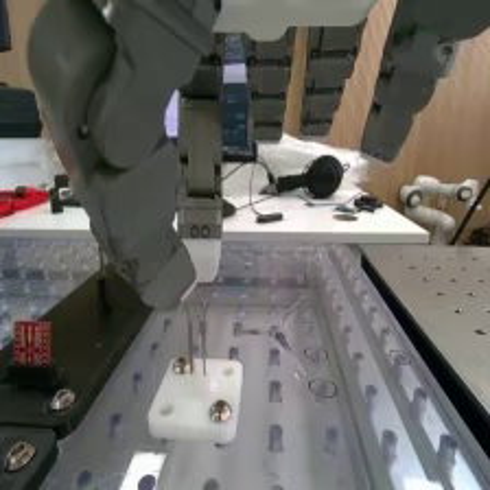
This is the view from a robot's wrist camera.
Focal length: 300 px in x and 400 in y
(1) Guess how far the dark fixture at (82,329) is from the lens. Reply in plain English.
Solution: The distance from the camera to the dark fixture at (82,329) is 0.193 m.
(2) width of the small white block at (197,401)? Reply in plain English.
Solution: The real-world width of the small white block at (197,401) is close to 0.040 m.
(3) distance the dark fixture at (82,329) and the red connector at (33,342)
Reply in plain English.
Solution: The 3D distance between the dark fixture at (82,329) and the red connector at (33,342) comes to 0.040 m.
